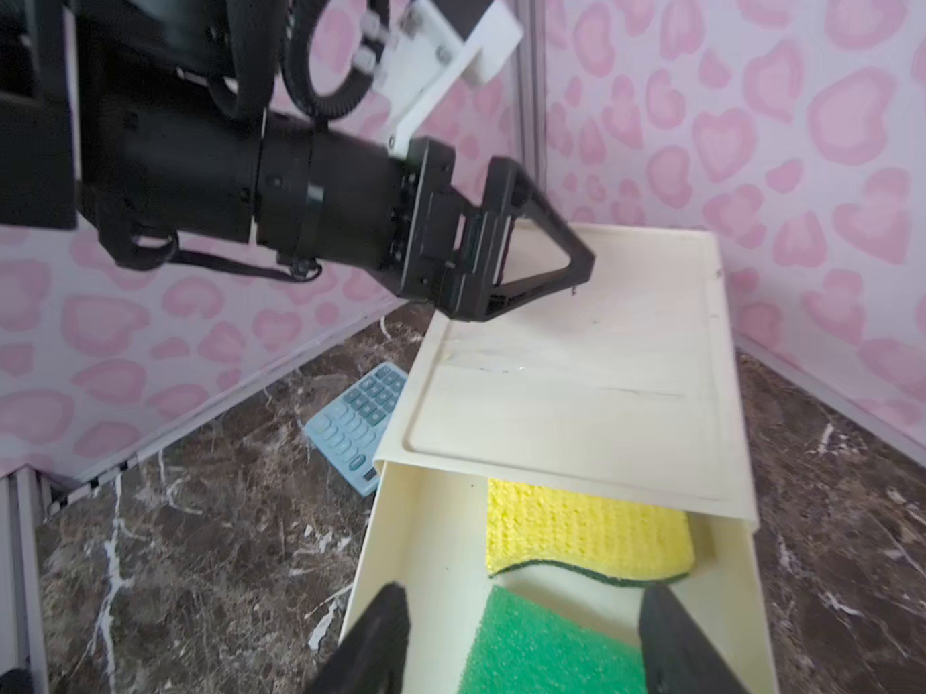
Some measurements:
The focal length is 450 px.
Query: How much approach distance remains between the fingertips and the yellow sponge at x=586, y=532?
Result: around 4.5 inches
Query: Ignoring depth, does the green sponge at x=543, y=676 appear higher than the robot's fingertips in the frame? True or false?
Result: false
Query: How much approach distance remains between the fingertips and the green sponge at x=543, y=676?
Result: around 2.5 inches
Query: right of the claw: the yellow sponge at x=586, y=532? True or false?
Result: true
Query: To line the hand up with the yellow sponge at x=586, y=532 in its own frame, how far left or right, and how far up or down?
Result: right: 1.3 inches, down: 4.1 inches
